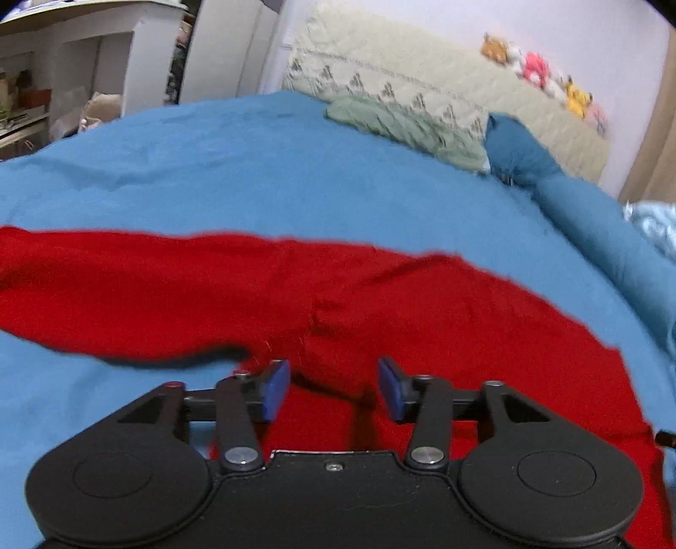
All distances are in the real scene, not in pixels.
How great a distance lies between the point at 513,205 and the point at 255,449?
1000mm

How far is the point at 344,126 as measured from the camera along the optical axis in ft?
3.048

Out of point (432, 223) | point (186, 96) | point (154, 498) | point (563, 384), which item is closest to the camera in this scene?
point (154, 498)

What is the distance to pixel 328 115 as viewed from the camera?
1005mm

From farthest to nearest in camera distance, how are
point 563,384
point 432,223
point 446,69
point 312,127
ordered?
point 446,69 → point 312,127 → point 432,223 → point 563,384

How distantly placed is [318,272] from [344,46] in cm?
154.3

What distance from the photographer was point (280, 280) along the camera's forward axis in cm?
22.5

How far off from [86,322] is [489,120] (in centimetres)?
161.0

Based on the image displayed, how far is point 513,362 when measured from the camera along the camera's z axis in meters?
0.234

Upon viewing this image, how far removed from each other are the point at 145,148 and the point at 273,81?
55.89 inches

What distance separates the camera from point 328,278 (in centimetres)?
24.7

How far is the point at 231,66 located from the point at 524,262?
1.424 metres

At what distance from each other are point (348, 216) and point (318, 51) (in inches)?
56.38

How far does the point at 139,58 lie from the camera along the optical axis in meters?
0.500

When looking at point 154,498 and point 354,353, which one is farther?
point 354,353

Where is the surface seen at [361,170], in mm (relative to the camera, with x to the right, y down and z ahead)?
(51, -232, 551)

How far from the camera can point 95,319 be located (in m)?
0.144

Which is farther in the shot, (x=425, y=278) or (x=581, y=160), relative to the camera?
(x=581, y=160)

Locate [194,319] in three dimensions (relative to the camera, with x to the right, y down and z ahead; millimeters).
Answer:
(-82, 14, 171)

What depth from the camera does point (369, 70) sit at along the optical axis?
4.057 feet

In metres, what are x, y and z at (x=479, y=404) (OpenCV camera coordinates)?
(0.047, 0.036, 0.090)

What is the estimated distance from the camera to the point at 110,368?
13.4 cm

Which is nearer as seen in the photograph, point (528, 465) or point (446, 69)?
point (528, 465)
